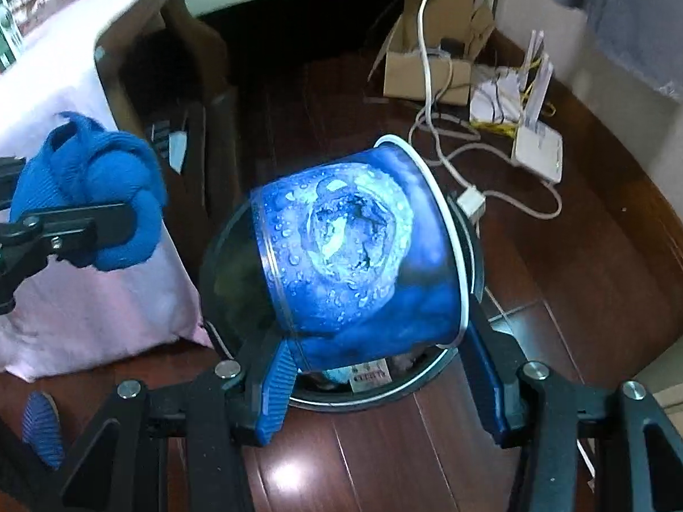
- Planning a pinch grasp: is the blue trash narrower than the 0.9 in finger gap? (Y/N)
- N
